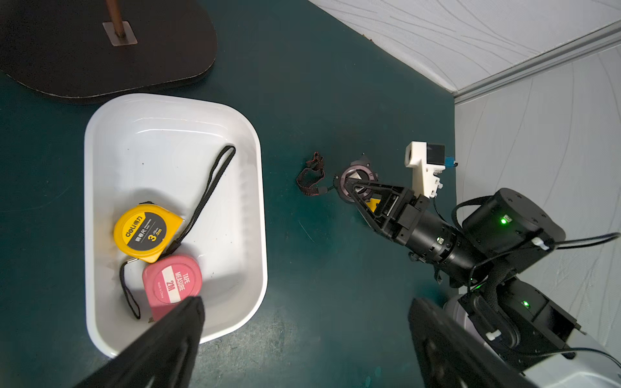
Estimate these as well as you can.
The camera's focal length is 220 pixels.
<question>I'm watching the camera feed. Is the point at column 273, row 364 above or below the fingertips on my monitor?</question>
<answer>below</answer>
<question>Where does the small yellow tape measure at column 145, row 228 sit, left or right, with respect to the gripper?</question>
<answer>left</answer>
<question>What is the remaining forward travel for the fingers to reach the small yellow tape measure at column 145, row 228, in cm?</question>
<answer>13.4</answer>
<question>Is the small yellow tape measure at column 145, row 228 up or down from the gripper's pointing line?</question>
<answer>down</answer>
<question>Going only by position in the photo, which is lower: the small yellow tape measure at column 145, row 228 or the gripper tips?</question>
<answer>the gripper tips</answer>
